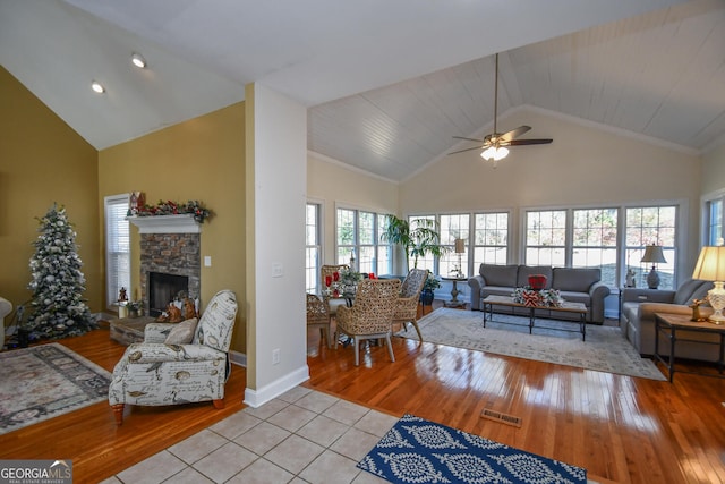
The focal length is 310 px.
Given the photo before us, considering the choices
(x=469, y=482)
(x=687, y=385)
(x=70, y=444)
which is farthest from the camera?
(x=687, y=385)

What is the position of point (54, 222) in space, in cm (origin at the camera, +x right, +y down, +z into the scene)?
(-466, -29, 468)

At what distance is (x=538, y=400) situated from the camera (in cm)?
279

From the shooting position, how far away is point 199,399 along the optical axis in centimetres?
262

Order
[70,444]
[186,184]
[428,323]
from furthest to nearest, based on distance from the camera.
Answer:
[428,323] > [186,184] > [70,444]

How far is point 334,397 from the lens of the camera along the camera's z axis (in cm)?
286

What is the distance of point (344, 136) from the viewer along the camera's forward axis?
532 centimetres

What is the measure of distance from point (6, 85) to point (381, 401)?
6714mm

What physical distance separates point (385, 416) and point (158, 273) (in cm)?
388

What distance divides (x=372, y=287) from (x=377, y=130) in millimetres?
3217

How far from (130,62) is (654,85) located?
6222mm

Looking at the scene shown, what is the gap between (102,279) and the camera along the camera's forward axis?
5504 mm

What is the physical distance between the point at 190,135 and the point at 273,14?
8.65 feet

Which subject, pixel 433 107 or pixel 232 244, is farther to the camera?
pixel 433 107

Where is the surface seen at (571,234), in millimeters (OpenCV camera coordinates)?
(4231, -161, 6254)

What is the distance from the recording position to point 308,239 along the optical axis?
219 inches

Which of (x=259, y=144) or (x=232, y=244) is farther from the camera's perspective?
(x=232, y=244)

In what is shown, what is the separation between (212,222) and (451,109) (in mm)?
4526

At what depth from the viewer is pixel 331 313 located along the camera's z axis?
13.6 ft

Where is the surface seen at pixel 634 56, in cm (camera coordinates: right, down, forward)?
(295, -201, 335)

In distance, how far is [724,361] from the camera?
10.7 ft

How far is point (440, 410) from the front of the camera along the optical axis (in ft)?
8.65

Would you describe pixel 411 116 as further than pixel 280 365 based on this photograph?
Yes
